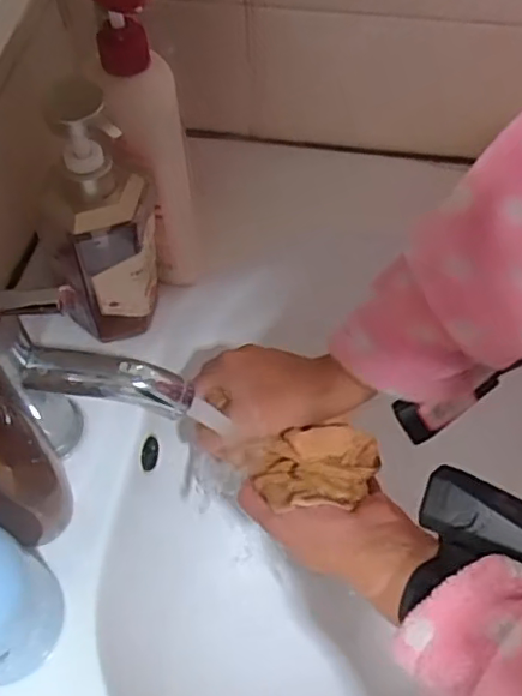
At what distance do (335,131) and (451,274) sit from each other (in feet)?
0.928

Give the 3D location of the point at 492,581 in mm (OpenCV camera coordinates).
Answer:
(109, 110, 335)

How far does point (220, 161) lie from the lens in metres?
0.636

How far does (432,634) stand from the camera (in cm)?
33.5

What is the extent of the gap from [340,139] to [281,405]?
0.976ft

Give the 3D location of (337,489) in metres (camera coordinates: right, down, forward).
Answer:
(0.048, 0.089, 0.442)

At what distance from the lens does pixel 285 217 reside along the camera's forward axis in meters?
0.663

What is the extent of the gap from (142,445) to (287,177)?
0.948 ft

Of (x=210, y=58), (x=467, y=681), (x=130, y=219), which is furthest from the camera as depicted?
(x=210, y=58)

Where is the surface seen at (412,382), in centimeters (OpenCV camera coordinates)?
(9.1, 2.0, 42.2)

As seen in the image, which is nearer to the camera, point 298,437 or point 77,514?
point 298,437

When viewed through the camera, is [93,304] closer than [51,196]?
No

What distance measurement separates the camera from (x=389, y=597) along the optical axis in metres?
0.382

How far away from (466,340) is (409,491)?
0.188 meters

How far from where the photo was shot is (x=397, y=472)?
55.4 centimetres

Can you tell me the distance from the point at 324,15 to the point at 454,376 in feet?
0.994

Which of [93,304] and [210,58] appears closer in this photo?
[93,304]

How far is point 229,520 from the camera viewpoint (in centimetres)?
62.0

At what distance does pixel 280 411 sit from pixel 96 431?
152 millimetres

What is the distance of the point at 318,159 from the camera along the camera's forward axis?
2.107 ft

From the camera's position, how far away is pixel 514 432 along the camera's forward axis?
21.14 inches

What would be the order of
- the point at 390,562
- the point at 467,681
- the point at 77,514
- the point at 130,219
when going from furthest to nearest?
1. the point at 77,514
2. the point at 130,219
3. the point at 390,562
4. the point at 467,681

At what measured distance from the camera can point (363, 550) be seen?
1.318ft
